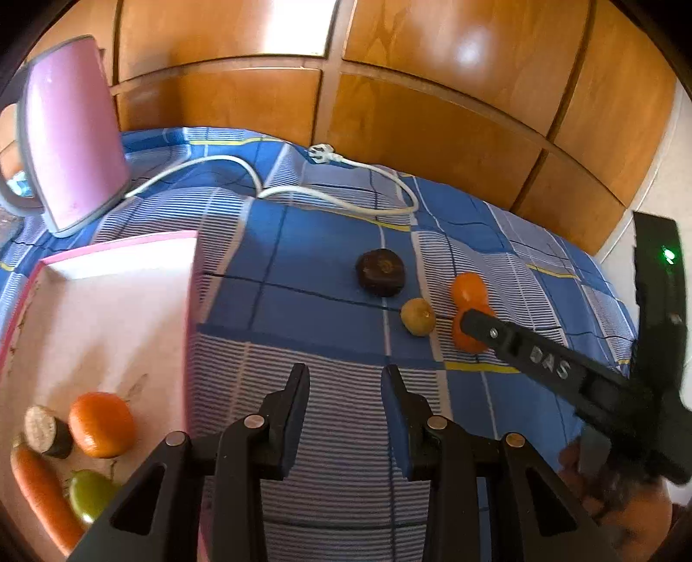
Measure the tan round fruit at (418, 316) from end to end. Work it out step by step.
Real size ≈ 2.9 cm
Edges: (409, 300), (428, 334)
Size in pixels = √((428 − 409)² + (334 − 300)²) = 39 px
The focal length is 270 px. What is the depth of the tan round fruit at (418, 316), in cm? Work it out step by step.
Distance from the camera = focal length × real size ÷ size in pixels = 270 × 2.9 ÷ 39 = 20.1 cm
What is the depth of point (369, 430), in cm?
14.3
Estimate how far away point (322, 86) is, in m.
0.289
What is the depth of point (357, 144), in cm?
35.9
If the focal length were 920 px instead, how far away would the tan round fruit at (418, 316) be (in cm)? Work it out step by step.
Distance from the camera = focal length × real size ÷ size in pixels = 920 × 2.9 ÷ 39 = 68.4 cm
